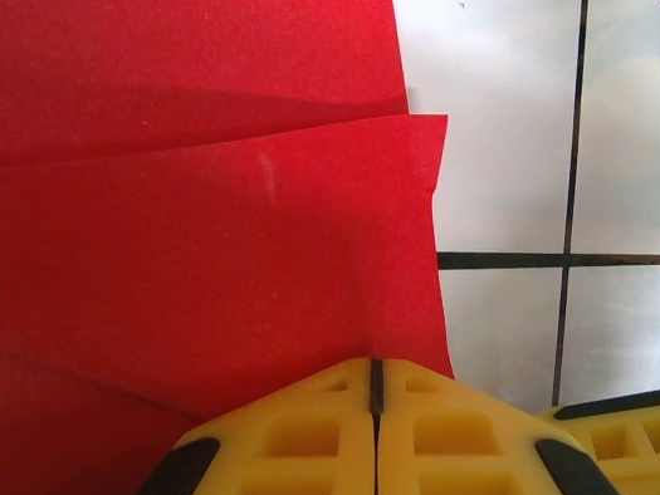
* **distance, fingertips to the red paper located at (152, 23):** 7.2 cm
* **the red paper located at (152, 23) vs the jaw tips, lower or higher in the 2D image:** higher
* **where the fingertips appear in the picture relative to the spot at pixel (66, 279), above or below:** below
